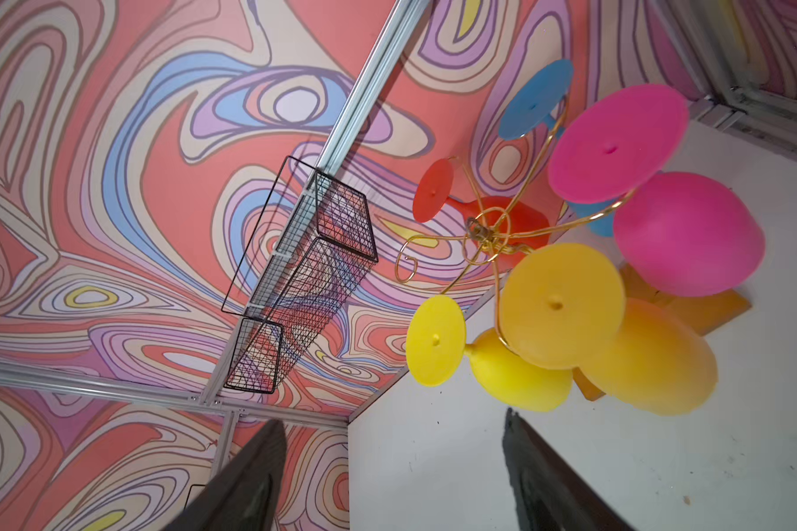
> What advance is still needed to bring the fingertips level with the pink bowl at (x=691, y=242)? Reply in plain English.
0.134m or so.
> what's the in-plane offset to the pink bowl at (x=691, y=242) from the tool tip's line
Reply in plain English.
It needs 0.221m right and 0.005m up.
